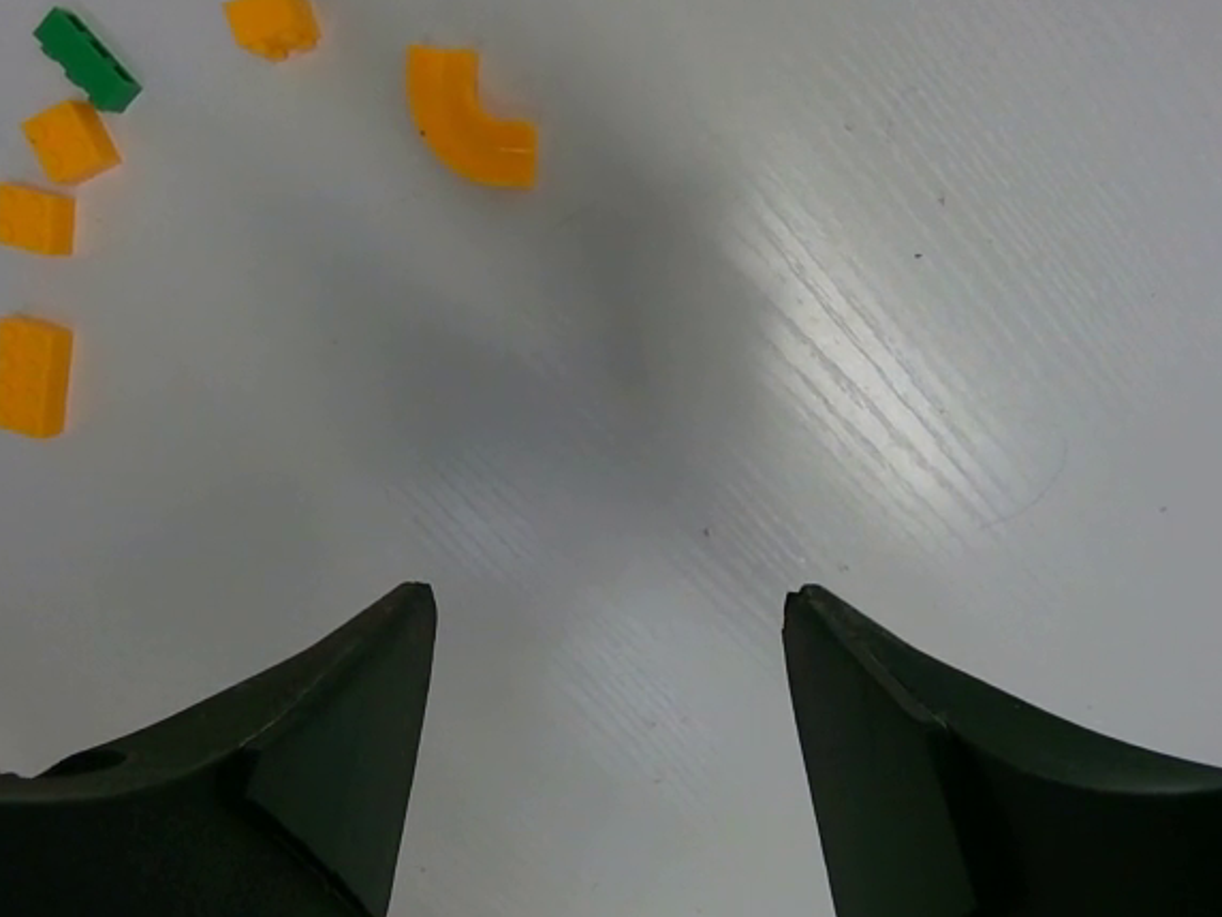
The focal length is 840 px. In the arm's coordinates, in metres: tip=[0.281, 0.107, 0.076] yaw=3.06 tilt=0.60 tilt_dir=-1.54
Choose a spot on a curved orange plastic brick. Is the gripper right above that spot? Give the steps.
Curved orange plastic brick: at (490, 150)
Spot straight below the gripper: (634, 472)
Error right in the picture ≈ -0.036 m
Error up in the picture ≈ 0.085 m
Picture right, in the arm's axes = (cos(yaw), sin(yaw)) = (cos(3.06), sin(3.06)) = (-0.997, 0.082)
Picture up, in the arm's axes = (-sin(yaw), cos(yaw)) = (-0.082, -0.997)
Move = error right * picture right + error up * picture up = -0.036 * (-0.997, 0.082) + 0.085 * (-0.082, -0.997) = (0.029, -0.088) m
Target = tip + move = (0.281, 0.107) + (0.029, -0.088) = (0.310, 0.019) m
Distance to move = sqrt(0.029^2 + (-0.088)^2) = 0.093 m
Lined up (within 0.02 m)? 0.093 >= 0.02, so no
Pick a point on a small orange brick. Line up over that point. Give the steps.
Small orange brick: at (67, 135)
Spot straight below the gripper: (634, 472)
Error right in the picture ≈ -0.147 m
Error up in the picture ≈ 0.091 m
Picture right, in the arm's axes = (cos(yaw), sin(yaw)) = (cos(3.06), sin(3.06)) = (-0.997, 0.082)
Picture up, in the arm's axes = (-sin(yaw), cos(yaw)) = (-0.082, -0.997)
Move = error right * picture right + error up * picture up = -0.147 * (-0.997, 0.082) + 0.091 * (-0.082, -0.997) = (0.139, -0.103) m
Target = tip + move = (0.281, 0.107) + (0.139, -0.103) = (0.420, 0.004) m
Distance to move = sqrt(0.139^2 + (-0.103)^2) = 0.173 m
Lined up to begin with (within 0.02 m)? 0.173 >= 0.02, so no
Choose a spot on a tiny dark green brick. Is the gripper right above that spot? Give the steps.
Tiny dark green brick: at (67, 43)
Spot straight below the gripper: (634, 472)
Error right in the picture ≈ -0.144 m
Error up in the picture ≈ 0.113 m
Picture right, in the arm's axes = (cos(yaw), sin(yaw)) = (cos(3.06), sin(3.06)) = (-0.997, 0.082)
Picture up, in the arm's axes = (-sin(yaw), cos(yaw)) = (-0.082, -0.997)
Move = error right * picture right + error up * picture up = -0.144 * (-0.997, 0.082) + 0.113 * (-0.082, -0.997) = (0.134, -0.124) m
Target = tip + move = (0.281, 0.107) + (0.134, -0.124) = (0.415, -0.017) m
Distance to move = sqrt(0.134^2 + (-0.124)^2) = 0.183 m
Lined up (within 0.02 m)? 0.183 >= 0.02, so no
